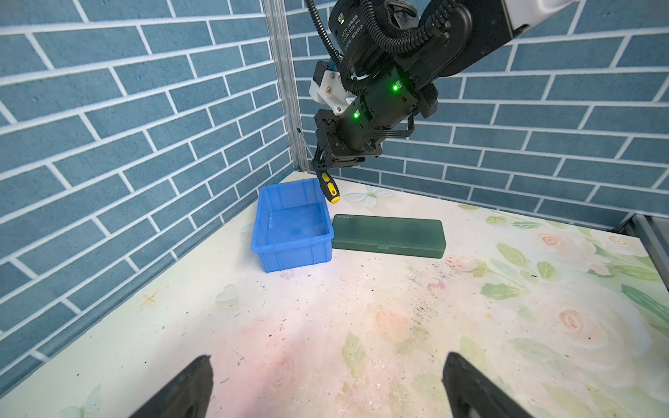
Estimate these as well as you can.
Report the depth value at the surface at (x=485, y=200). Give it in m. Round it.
0.54 m
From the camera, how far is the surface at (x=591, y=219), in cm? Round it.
46 cm
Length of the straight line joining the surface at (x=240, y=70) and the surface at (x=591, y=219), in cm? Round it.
78 cm
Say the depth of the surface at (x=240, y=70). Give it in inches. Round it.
21 in
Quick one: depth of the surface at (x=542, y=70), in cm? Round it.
38 cm
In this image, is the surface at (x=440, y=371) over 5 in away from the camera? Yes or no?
yes
